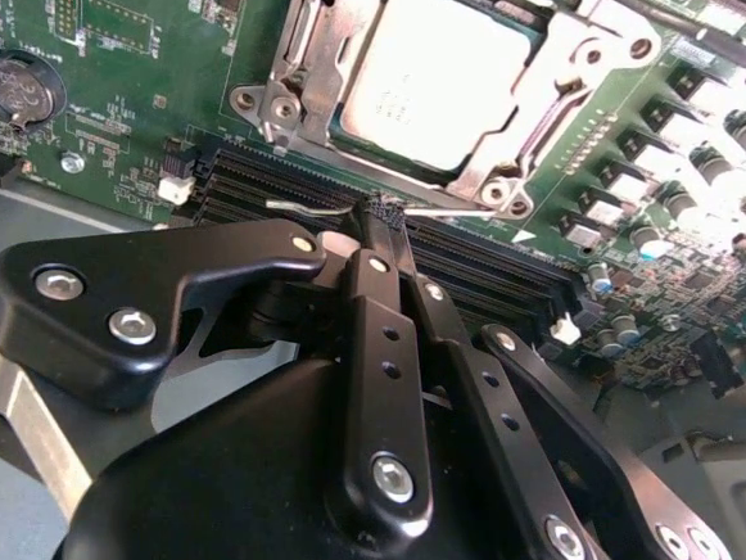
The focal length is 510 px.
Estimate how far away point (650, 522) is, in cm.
8.1
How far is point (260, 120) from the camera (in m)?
0.16
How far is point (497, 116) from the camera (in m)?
0.14
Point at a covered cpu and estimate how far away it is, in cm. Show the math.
Position in the image: (444, 76)
Opposite edges: (406, 157), (469, 6)
Size in the image = sqrt((469 - 406)**2 + (157 - 6)**2) = 164 px
Actual size ~ 4.3 cm
Depth = focal length * actual size / size in the image = 510 * 4.3 / 164 = 13.4 cm
